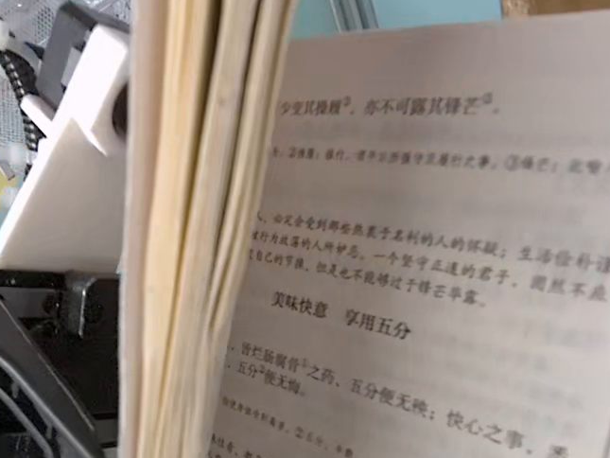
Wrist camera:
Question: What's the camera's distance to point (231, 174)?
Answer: 7.6 centimetres

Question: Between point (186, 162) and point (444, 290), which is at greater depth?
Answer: point (444, 290)

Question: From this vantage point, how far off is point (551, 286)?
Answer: 11.5 centimetres

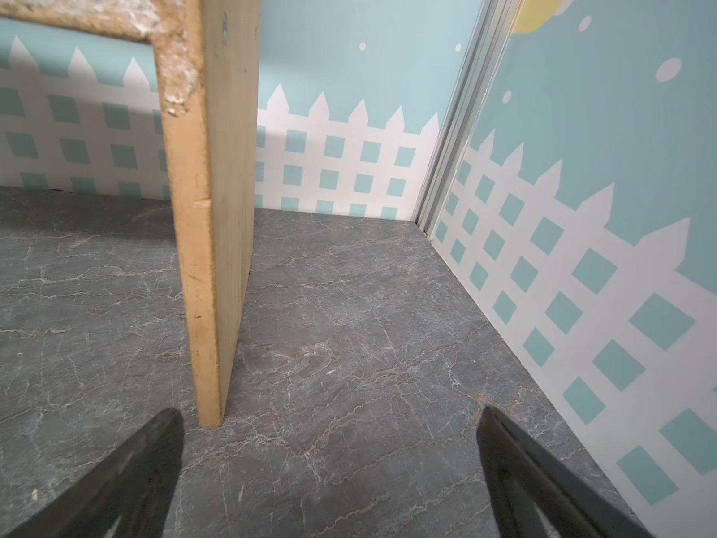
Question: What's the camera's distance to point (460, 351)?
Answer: 31.0 centimetres

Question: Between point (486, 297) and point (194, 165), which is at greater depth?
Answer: point (486, 297)

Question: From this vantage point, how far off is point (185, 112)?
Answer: 9.2 centimetres

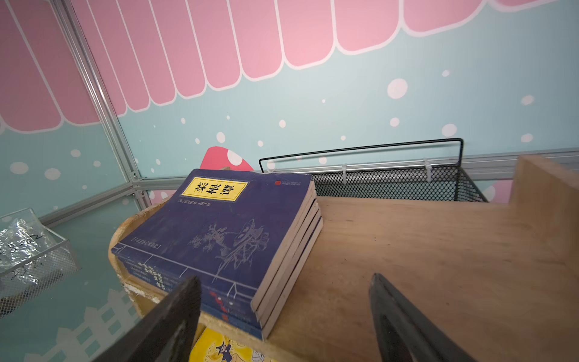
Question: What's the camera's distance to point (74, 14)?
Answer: 56.6 centimetres

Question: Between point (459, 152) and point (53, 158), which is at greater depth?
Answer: point (53, 158)

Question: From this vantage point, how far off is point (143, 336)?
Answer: 6.1 centimetres

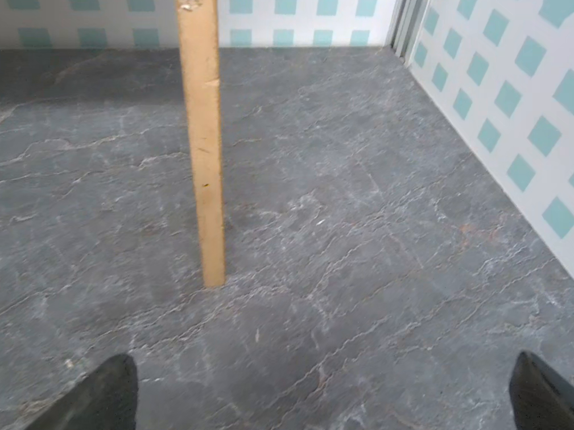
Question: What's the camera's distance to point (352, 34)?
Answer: 53.7 centimetres

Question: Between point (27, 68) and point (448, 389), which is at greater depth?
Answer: point (27, 68)

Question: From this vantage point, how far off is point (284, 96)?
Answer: 42.2 centimetres

